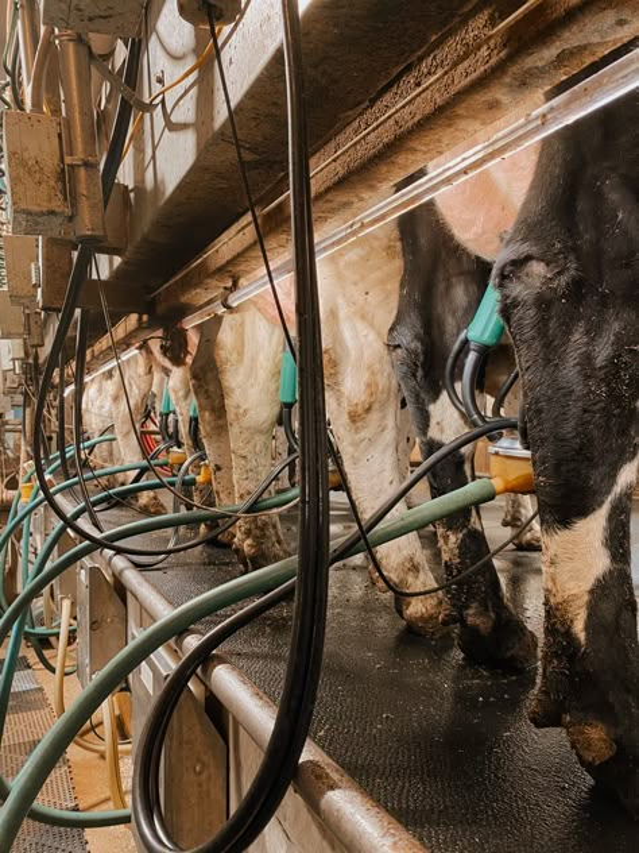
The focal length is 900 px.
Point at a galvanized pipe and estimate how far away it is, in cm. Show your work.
Pixel: (81, 136)
Edge pixels: (70, 31), (92, 242)
Size in the image = √((92 - 70)² + (242 - 31)²) = 212 px
True size ≈ 40.6 cm
Depth = focal length · true size / size in the image = 900 · 40.6 / 212 = 172.4 cm
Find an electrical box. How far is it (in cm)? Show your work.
Pixel: (54, 271)
Edge pixels: (50, 309), (57, 239)
Size in the image = √((57 - 50)² + (309 - 239)²) = 70 px
True size ≈ 16.9 cm
Depth = focal length · true size / size in the image = 900 · 16.9 / 70 = 217.3 cm
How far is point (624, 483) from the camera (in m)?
1.221
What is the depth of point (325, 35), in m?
1.247
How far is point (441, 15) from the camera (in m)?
1.214
